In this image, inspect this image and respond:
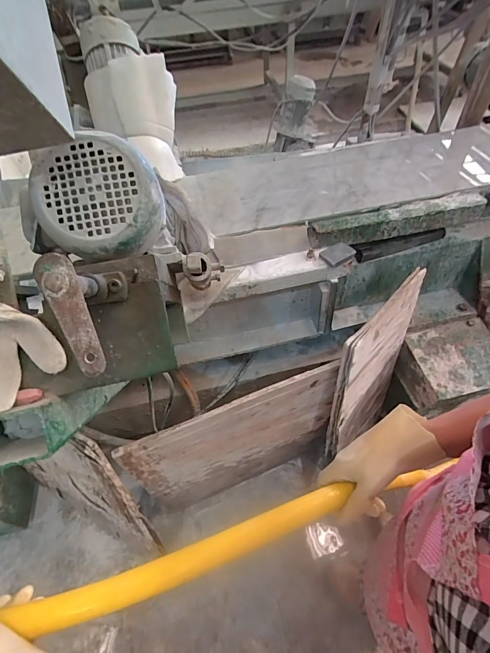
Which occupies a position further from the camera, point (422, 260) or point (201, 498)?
point (201, 498)

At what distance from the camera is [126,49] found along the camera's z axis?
888 mm

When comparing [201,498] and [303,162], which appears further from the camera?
[201,498]

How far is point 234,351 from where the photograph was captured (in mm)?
1068

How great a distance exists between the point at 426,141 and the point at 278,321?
0.740m

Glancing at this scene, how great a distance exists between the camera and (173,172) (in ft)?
3.277

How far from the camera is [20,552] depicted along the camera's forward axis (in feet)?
3.690

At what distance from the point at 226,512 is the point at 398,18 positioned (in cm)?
157.5

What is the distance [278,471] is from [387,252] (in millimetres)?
804

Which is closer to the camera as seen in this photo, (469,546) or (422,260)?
(469,546)

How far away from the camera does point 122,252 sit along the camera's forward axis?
1.432 ft

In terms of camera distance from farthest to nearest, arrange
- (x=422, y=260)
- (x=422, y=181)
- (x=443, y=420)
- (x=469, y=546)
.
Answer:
(x=422, y=260)
(x=422, y=181)
(x=443, y=420)
(x=469, y=546)

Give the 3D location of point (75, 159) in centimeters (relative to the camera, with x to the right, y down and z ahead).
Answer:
(-19.7, -19.4, 40.7)

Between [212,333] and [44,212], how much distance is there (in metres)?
0.707

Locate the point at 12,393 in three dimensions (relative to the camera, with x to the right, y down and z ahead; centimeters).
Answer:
(-23.0, 6.6, 34.6)

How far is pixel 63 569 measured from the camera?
109.1 cm

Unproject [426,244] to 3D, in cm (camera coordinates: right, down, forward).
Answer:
(53.4, -24.0, 102.9)

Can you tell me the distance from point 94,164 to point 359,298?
35.60 inches

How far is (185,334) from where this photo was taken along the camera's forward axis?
2.215ft

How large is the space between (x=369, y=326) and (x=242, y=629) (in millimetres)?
913

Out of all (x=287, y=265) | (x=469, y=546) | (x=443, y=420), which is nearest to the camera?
(x=469, y=546)

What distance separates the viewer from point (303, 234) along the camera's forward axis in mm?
874

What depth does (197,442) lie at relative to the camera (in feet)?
2.662
